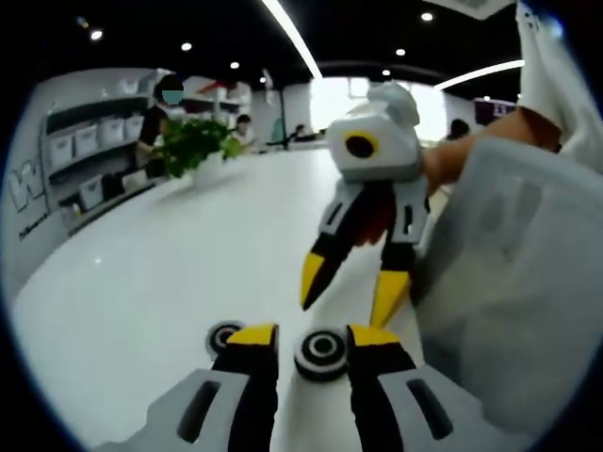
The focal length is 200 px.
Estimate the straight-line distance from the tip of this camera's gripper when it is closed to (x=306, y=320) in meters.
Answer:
0.059

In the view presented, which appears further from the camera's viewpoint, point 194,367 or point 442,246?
point 442,246

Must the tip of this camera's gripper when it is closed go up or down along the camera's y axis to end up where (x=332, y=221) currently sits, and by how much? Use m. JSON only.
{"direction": "up", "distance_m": 0.067}

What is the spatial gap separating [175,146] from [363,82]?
5131 millimetres

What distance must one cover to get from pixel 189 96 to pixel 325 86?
3400 mm

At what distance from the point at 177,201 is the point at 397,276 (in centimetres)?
68.8

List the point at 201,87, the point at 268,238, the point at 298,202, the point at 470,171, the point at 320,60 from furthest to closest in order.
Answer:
the point at 320,60, the point at 201,87, the point at 298,202, the point at 268,238, the point at 470,171

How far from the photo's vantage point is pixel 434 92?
3451 millimetres

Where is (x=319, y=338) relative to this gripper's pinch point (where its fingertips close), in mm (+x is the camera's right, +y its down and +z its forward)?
(5, 20, 15)

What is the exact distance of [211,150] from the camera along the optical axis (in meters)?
0.618

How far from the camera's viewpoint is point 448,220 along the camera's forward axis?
18.3 centimetres

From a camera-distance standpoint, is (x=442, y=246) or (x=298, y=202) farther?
(x=298, y=202)

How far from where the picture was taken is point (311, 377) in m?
0.114

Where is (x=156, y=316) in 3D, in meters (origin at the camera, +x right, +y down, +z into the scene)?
(-0.169, 0.096, 0.162)

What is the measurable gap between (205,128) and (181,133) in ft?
0.310

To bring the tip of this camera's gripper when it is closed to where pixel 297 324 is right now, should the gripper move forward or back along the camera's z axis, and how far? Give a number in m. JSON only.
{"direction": "forward", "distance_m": 0.050}

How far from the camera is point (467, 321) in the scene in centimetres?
11.9

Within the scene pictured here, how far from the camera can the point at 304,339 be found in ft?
0.432

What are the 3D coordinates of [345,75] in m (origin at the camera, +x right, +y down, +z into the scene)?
(0.952, -3.930, 3.867)

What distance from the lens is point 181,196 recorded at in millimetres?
622

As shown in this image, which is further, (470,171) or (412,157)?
(470,171)

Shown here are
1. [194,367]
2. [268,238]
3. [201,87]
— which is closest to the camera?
[194,367]

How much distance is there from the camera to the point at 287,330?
6.32 inches

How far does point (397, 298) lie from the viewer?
11.6cm

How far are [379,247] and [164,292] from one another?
0.974 ft

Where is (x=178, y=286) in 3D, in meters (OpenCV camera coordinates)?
(-0.164, 0.071, 0.210)

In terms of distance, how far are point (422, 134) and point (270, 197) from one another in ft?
17.029
